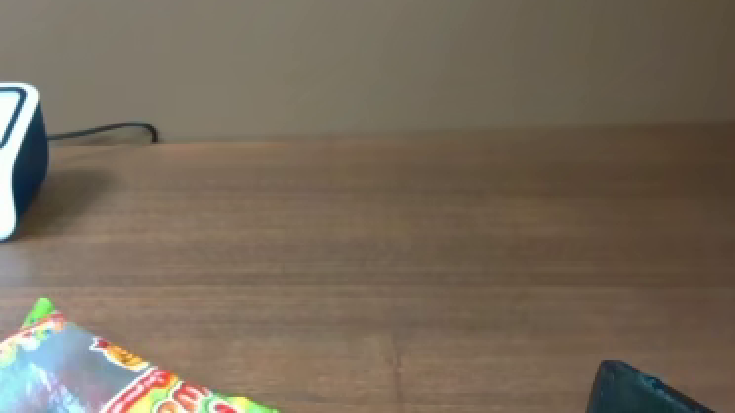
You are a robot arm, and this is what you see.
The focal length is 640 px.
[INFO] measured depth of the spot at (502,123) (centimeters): 65.2
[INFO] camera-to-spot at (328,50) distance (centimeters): 59.2
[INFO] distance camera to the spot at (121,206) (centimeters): 50.5
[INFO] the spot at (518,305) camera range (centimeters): 41.7
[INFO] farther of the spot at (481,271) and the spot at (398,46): spot at (398,46)
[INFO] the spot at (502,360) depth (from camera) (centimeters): 37.5
